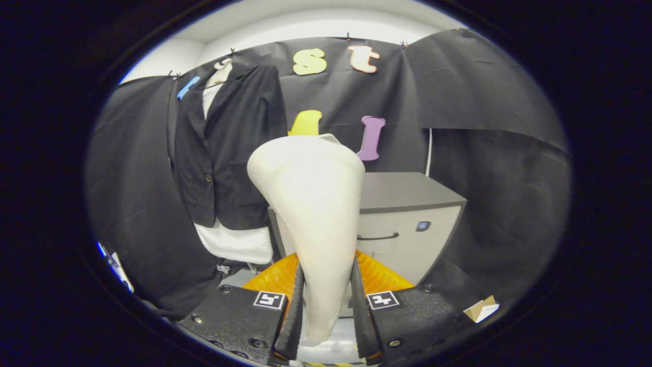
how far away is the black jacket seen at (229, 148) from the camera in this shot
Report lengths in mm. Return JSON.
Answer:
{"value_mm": 382}
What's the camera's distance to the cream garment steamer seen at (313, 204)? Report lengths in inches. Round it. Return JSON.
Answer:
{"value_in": 5}
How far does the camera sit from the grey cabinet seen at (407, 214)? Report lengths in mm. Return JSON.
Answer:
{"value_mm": 358}
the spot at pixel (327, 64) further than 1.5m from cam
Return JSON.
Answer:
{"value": false}
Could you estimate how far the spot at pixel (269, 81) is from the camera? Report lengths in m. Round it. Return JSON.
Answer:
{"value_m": 0.36}
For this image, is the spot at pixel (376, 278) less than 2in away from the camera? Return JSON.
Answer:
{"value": false}
